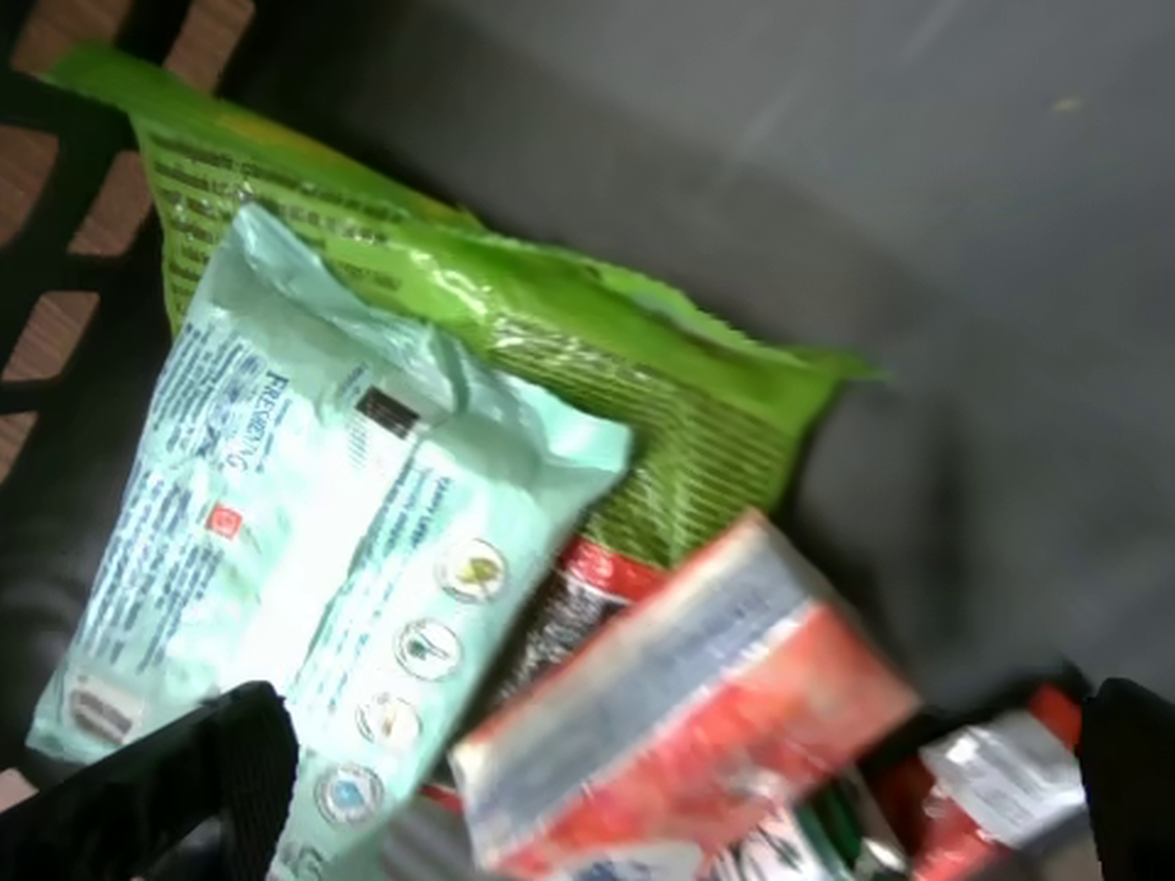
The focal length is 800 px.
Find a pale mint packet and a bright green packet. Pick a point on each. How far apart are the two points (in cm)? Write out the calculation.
Pale mint packet: at (365, 478), depth ~ 13.5 cm
Bright green packet: at (574, 321), depth ~ 13.5 cm
Offset in the image plane ~ 4.4 cm
Depth offset = 13.5 - 13.5 = 0.0 cm
Distance = sqrt(offset in the image plane**2 + depth offset**2) = sqrt(4.4**2 + 0.0**2) = 4.4 cm
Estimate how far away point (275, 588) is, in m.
0.145
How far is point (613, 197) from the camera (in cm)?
16.2
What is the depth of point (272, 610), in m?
0.146
